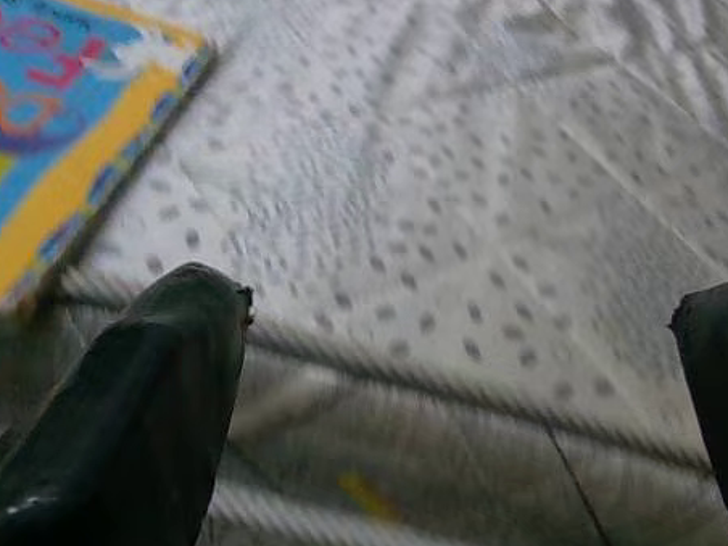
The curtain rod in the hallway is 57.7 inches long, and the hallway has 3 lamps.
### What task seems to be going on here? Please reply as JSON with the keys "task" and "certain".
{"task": "a gripper is held open over a spotted, wrinkled surface, with nothing visibly grasped; the exact task is unclear", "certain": false}

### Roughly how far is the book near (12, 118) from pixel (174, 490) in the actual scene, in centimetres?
23.2 centimetres

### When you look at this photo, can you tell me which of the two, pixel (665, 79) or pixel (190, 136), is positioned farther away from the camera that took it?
pixel (665, 79)

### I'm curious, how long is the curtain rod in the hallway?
The curtain rod in the hallway is 57.7 inches long.

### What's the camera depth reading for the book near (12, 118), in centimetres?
26.1 centimetres

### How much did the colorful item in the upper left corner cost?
The photo can't show what it cost, so I can't tell.

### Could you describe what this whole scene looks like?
Two dark gripper fingers reach in from the bottom and right edges over a pale, wrinkled surface covered in small grey spots. A flat, brightly colored item with a yellow border and blue middle sits at the upper left. The picture is a bit blurry, and a corded edge runs across the lower part with a greyish surface beneath it.

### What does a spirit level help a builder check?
It helps check whether a surface is perfectly horizontal or vertical.

